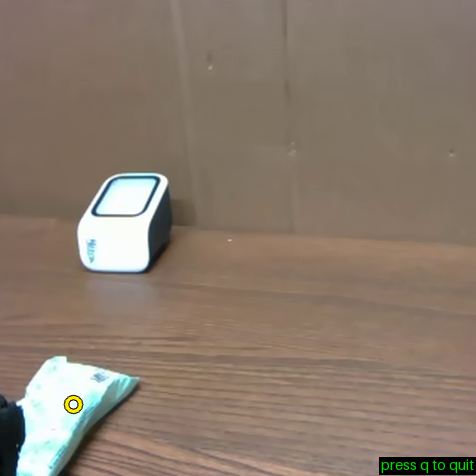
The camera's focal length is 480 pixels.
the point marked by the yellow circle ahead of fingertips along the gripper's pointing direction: 0.19 m.
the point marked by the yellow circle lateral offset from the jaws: 0.14 m to the left.
